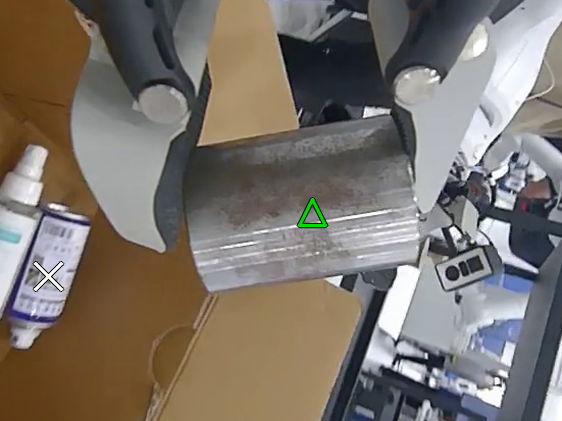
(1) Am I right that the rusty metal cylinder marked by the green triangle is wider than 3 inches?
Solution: no
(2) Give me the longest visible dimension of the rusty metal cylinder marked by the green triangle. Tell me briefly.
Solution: close to 1.9 inches
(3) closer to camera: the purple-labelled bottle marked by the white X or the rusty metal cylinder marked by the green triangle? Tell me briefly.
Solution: The closer one is the rusty metal cylinder.
